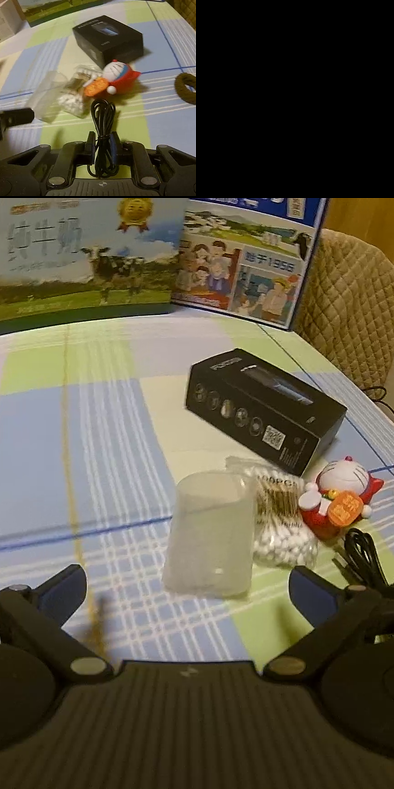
(1) Where along the depth axis is pixel (111,187), counting from the camera (cm)? No need to be exact.
Solution: 5 centimeters
(2) If I drew a straight line from pixel (80,123) to pixel (97,32), how long would it be (cm)? No need to be exact.
Solution: 16 centimeters
(3) Depth comparison between pixel (187,122) and pixel (139,9): which is farther?
Solution: Pixel (139,9)
(4) Do you think pixel (119,130) or pixel (97,32) is closer to the camera?
Solution: Pixel (119,130)
(5) Along the viewing direction, how far away is pixel (80,123) (cm)? No need to be exact.
Solution: 21 centimeters
(6) Work out how far pixel (50,59) is from the camera's viewpoint. Use cm. No need to be exact.
Solution: 33 centimeters
(7) Next, the distance between pixel (139,9) and pixel (50,59). Use cm. No need to be exact.
Solution: 28 centimeters
